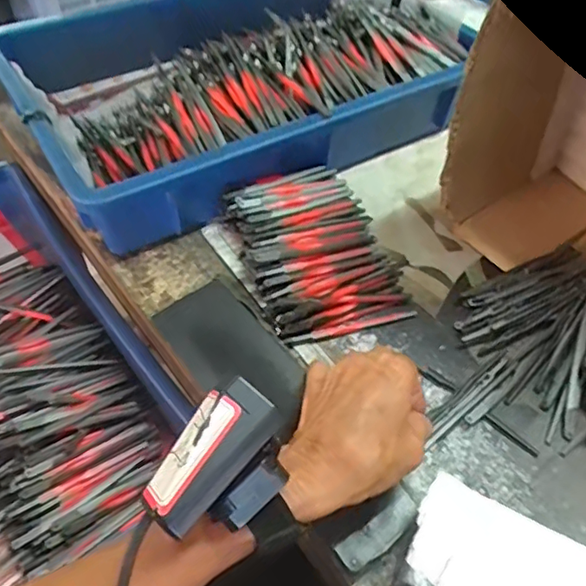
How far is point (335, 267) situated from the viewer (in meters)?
0.425

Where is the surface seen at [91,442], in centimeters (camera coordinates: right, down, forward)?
(-15.3, 11.4, 42.3)

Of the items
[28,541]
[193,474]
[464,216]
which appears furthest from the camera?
[464,216]

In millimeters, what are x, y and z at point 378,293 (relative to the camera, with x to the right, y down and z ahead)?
(65, 1, 425)

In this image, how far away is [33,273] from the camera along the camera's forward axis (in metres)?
0.534

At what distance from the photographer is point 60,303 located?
0.502 m

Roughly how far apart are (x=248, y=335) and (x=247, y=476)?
15.6cm

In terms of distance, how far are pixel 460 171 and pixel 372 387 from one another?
22.9 cm

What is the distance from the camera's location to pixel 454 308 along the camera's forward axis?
16.75 inches

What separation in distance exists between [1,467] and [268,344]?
22.3cm

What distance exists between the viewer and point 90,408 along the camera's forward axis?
0.430m

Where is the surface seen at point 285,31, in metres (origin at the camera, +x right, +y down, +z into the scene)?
(-0.007, -0.229, 0.483)

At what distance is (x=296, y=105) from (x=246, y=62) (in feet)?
0.185

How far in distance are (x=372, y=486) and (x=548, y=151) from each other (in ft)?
1.158

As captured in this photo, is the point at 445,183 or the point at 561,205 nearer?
the point at 445,183

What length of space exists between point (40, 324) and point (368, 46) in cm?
38.2

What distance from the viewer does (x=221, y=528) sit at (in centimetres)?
25.5

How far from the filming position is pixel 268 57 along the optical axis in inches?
18.84

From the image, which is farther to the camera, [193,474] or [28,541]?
[28,541]

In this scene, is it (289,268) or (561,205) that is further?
(561,205)

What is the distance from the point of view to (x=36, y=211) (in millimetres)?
576

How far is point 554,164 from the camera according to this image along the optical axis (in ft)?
1.642

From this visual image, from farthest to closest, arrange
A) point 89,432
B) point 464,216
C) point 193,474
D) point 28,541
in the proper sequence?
point 464,216 > point 89,432 > point 28,541 > point 193,474
